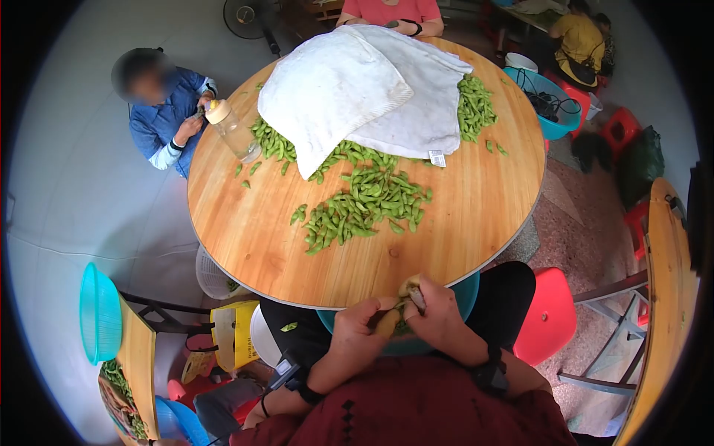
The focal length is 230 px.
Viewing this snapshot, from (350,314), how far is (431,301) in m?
0.103

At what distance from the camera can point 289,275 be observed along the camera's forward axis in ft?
1.340

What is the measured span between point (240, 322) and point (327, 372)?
679 millimetres

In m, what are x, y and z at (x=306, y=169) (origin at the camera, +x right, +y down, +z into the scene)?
(-0.105, -0.106, 0.476)

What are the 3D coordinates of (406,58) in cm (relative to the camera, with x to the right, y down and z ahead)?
(10.5, -33.8, 38.5)

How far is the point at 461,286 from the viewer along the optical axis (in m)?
0.511

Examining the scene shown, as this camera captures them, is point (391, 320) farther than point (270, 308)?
No

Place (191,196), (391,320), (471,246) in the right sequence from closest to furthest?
(391,320) < (471,246) < (191,196)

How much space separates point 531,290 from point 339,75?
2.146 ft

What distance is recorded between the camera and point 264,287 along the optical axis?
15.97 inches

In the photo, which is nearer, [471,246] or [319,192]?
[471,246]

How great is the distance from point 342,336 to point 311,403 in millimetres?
121

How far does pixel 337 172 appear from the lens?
485 mm

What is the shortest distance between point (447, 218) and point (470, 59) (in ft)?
2.282

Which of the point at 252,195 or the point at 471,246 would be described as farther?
the point at 252,195

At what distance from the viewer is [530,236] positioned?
40.01 inches

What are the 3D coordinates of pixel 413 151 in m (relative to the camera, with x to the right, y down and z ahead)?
(0.114, -0.134, 0.434)

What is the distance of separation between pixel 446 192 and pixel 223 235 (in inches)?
19.80

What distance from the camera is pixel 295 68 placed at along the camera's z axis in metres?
0.404

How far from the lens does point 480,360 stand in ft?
0.770

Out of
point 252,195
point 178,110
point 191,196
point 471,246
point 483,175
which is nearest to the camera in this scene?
point 471,246

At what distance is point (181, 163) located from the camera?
0.839 metres

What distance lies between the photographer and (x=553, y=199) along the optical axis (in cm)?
106.2
